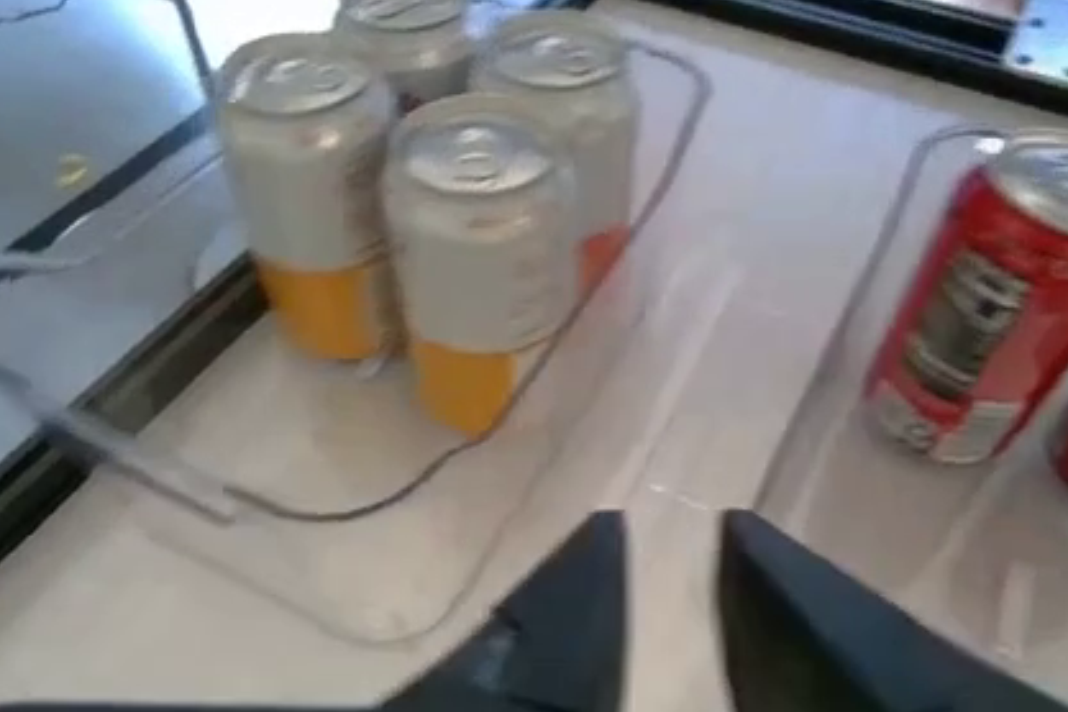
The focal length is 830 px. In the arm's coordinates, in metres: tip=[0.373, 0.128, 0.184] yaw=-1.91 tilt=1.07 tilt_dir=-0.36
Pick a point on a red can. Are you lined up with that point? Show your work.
Red can: at (1043, 242)
Spot straight below the gripper: below the image
Offset right in the image ~ 0.138 m
Offset up in the image ~ 0.148 m
Image right, in the arm's axes = (cos(yaw), sin(yaw)) = (cos(-1.91), sin(-1.91)) = (-0.333, -0.943)
Image up, in the arm's axes = (-sin(yaw), cos(yaw)) = (0.943, -0.333)
Move = offset right * image right + offset up * image up = 0.138 * (-0.333, -0.943) + 0.148 * (0.943, -0.333) = (0.094, -0.179) m
Goal = tip + move = (0.373, 0.128) + (0.094, -0.179) = (0.467, -0.051) m
Distance to move = sqrt(0.094**2 + (-0.179)**2) = 0.202 m
Lined up (within 0.02 m)? 0.202 >= 0.02, so no
